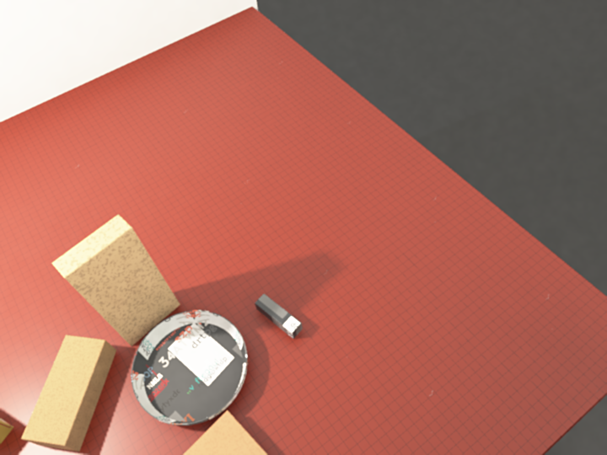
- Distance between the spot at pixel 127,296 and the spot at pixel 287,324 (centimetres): 19.5 centimeters
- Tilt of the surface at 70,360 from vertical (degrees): 90°
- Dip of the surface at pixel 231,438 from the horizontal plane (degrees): 0°
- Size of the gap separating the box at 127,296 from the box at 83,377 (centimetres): 1.6 centimeters
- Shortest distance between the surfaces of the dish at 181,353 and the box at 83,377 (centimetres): 3.7 centimeters
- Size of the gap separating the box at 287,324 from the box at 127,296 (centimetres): 10.5 centimeters
